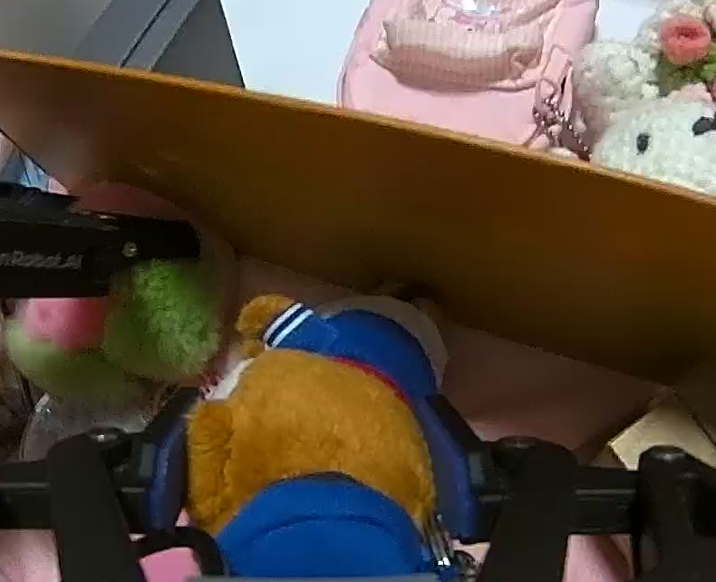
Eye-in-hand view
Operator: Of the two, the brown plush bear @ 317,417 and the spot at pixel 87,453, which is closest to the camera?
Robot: The spot at pixel 87,453.
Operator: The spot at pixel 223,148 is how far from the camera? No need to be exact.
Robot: 18 centimetres.
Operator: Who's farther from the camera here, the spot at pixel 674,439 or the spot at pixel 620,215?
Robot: The spot at pixel 674,439.
